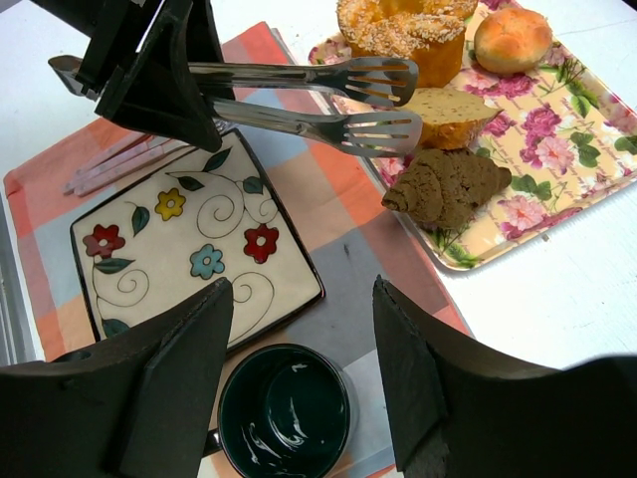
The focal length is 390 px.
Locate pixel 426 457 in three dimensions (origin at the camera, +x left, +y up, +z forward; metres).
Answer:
(-0.022, -0.043, 0.079)

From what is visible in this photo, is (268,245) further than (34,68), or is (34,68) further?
(34,68)

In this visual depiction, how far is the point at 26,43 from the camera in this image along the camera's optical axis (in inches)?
22.15

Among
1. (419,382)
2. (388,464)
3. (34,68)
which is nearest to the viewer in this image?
(419,382)

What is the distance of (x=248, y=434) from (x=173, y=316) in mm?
203

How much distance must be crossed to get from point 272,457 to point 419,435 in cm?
22.1

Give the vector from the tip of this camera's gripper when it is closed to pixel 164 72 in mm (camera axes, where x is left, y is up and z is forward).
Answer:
(88, 123, 88)

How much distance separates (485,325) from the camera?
318 mm

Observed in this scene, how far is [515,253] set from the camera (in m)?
0.33

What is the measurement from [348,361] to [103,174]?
34.4 centimetres

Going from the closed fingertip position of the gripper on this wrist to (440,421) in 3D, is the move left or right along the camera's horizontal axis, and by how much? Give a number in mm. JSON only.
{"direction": "right", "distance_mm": 28}

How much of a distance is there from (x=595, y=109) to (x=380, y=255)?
241 millimetres

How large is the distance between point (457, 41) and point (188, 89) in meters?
0.24

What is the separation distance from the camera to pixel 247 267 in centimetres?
36.6

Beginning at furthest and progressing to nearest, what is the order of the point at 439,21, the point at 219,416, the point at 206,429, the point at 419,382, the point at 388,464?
the point at 439,21
the point at 388,464
the point at 219,416
the point at 206,429
the point at 419,382

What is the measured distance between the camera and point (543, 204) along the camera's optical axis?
0.34 m

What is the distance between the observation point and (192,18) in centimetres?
26.4

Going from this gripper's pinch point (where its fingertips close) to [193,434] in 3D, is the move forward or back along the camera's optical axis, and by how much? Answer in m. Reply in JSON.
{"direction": "back", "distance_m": 0.046}

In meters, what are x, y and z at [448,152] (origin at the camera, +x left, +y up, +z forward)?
(-0.103, 0.073, 0.309)

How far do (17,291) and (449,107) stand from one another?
48.0 centimetres

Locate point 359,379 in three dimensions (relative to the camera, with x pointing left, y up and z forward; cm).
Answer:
(-3.4, -11.1, 32.1)

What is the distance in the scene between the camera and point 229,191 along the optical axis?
0.40m

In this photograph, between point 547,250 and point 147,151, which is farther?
point 147,151

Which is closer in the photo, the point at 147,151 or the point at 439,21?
the point at 439,21

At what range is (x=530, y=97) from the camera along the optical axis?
14.57 inches

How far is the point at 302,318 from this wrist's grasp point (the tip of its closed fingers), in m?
0.20

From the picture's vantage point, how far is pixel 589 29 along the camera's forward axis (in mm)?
385
